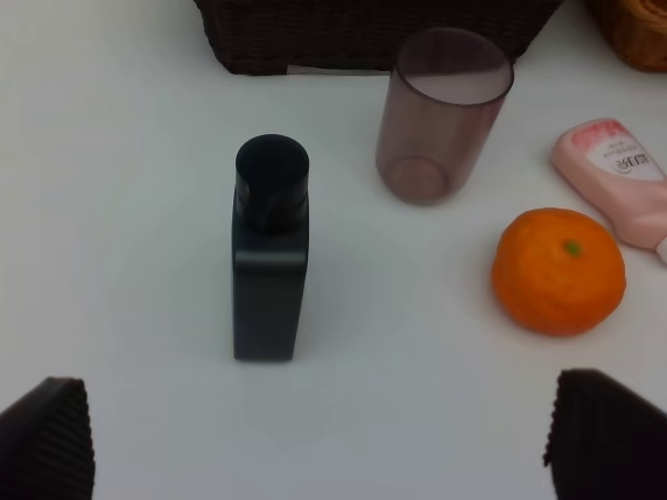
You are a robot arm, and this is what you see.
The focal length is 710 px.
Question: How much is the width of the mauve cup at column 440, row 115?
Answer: I'd put it at 6.4 cm.

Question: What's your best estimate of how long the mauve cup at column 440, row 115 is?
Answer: It's 11.4 cm long.

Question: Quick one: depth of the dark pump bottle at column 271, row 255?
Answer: That's 29.6 cm.

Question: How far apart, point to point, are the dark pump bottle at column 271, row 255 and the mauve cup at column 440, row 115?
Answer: The distance is about 14.7 cm.

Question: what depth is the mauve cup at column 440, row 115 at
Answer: Its depth is about 38.8 cm.

